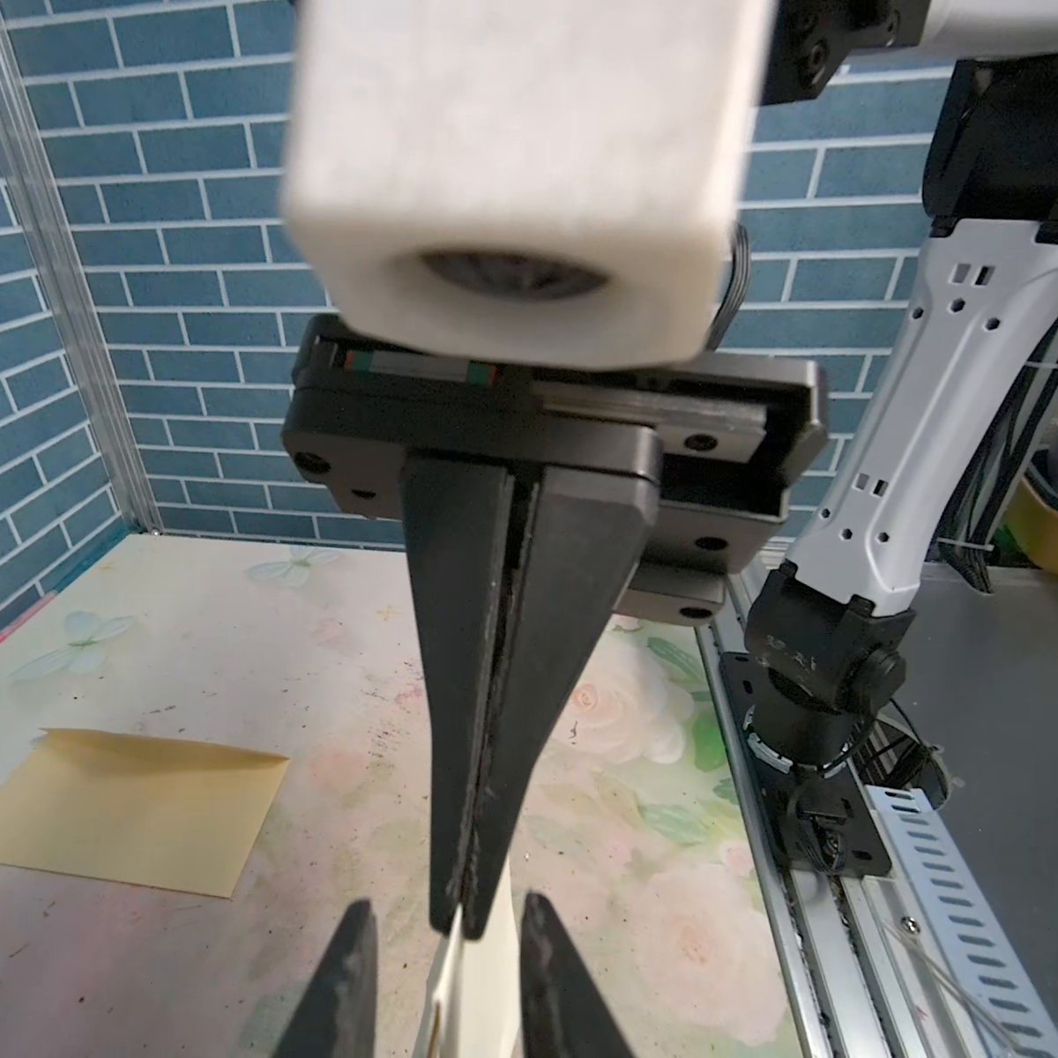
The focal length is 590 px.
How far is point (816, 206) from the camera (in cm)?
53.9
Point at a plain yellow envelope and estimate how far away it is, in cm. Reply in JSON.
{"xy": [133, 809], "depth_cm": 45.3}
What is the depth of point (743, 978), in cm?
34.8
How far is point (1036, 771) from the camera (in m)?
0.450
